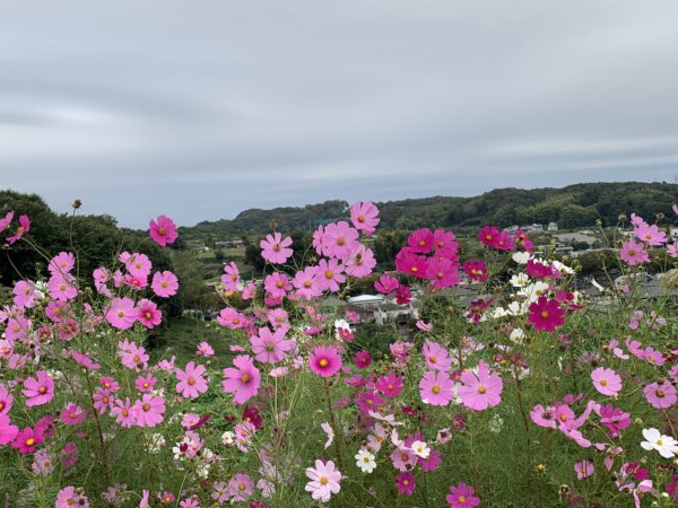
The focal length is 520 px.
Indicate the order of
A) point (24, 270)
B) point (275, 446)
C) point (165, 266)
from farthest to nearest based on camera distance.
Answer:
point (165, 266) > point (24, 270) > point (275, 446)

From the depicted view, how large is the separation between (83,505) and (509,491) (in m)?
1.31

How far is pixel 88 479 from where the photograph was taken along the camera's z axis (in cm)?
180

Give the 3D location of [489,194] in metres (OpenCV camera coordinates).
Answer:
(3.34, -1.31, 11.95)

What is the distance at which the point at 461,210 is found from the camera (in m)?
7.99

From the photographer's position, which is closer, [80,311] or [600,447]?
[600,447]

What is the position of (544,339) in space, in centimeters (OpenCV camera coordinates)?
(80, 34, 209)

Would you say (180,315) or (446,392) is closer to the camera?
(446,392)

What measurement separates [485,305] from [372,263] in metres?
0.57

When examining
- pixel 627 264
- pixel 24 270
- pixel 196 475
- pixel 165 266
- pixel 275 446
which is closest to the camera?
pixel 275 446

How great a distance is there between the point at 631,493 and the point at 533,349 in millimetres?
642

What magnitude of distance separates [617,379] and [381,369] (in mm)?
731

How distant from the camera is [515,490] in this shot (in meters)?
1.69

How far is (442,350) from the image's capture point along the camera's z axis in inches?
63.4

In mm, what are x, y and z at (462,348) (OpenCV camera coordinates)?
(415, 320, 1788)

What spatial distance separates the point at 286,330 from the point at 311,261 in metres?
0.34

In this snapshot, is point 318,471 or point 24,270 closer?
point 318,471

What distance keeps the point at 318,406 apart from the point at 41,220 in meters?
16.9

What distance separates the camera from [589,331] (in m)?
2.56

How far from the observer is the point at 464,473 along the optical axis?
178 centimetres

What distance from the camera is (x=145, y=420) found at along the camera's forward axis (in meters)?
1.64

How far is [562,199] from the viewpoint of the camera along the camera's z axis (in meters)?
6.18

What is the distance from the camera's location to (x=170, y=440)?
199cm
